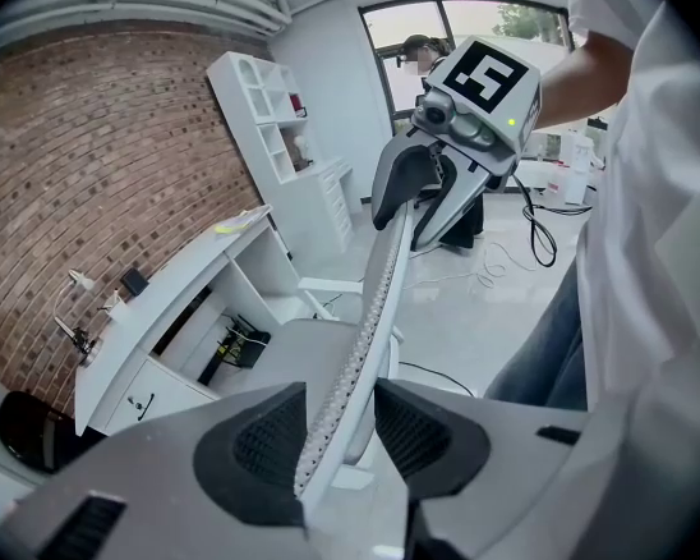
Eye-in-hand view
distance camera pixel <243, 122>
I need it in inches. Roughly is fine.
43 in
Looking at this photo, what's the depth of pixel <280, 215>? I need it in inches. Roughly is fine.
64 in
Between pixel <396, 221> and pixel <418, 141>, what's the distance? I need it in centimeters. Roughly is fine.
8 cm
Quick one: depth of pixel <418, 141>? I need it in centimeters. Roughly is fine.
16 cm
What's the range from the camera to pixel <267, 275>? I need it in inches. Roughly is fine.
50 in
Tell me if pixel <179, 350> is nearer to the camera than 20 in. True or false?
False
